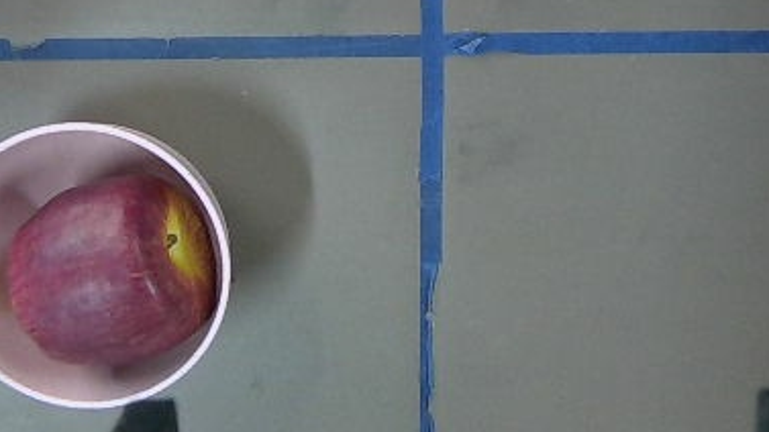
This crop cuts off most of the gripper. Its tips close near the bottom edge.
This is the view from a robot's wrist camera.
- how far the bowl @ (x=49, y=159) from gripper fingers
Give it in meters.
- 0.301 m
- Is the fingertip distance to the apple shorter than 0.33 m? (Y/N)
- Y
